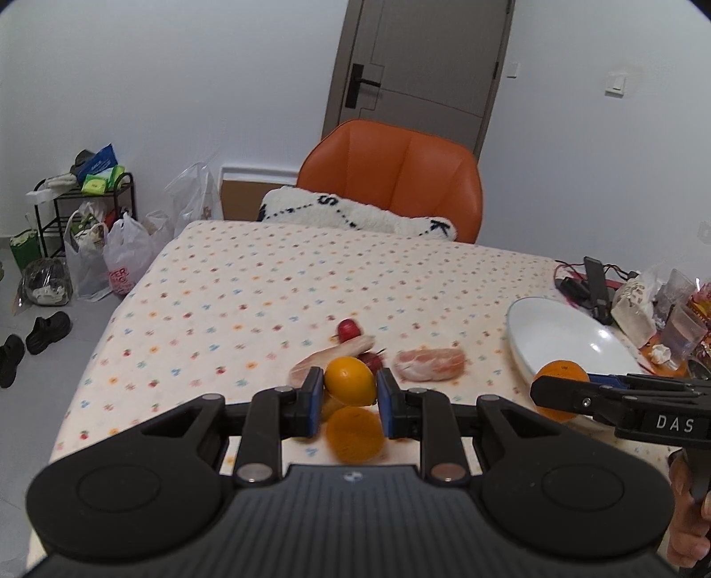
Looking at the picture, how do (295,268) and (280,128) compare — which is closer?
(295,268)

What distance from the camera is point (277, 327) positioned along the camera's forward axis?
301mm

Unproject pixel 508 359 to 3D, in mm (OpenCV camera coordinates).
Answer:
(165, 66, 319)

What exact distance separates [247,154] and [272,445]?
66.64 inches

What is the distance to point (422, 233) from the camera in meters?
0.74

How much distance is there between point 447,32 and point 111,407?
1902mm

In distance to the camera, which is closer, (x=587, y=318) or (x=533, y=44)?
(x=587, y=318)

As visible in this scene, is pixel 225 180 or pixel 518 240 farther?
pixel 225 180

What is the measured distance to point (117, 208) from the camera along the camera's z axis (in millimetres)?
1279

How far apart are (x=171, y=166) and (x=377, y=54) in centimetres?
117.9

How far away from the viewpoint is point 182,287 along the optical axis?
320 millimetres

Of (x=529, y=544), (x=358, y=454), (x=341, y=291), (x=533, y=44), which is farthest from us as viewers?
(x=533, y=44)

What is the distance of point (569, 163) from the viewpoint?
1.04 m

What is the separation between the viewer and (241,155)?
4.903 ft

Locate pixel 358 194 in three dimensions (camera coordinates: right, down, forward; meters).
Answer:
(0.015, -0.273, 0.843)

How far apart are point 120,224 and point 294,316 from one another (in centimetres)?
123.6

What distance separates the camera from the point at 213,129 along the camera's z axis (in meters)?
1.38

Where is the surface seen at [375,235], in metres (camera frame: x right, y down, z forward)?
(0.036, -0.100, 0.523)

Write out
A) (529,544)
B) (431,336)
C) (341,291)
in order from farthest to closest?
(341,291)
(431,336)
(529,544)

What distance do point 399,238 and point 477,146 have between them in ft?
4.84

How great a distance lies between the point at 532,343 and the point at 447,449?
325 millimetres

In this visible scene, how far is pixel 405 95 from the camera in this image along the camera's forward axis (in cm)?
143.4

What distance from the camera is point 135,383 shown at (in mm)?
211
